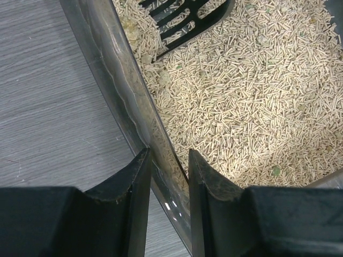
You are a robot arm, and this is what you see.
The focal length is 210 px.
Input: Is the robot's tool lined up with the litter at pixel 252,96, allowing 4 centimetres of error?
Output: No.
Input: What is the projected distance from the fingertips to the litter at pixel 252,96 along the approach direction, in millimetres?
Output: 74 millimetres.
